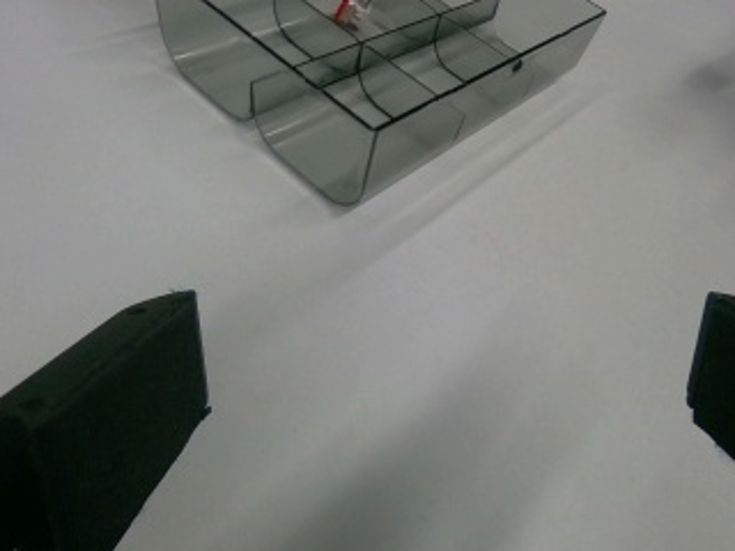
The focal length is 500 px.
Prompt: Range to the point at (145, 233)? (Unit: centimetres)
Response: Around 17.9cm

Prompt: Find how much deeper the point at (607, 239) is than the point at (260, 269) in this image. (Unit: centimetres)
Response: Around 4.0cm

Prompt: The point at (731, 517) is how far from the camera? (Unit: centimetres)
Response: Around 15.5cm

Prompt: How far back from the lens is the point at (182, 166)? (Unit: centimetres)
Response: Around 19.9cm

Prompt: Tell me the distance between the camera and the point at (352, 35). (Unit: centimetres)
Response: Around 26.8cm

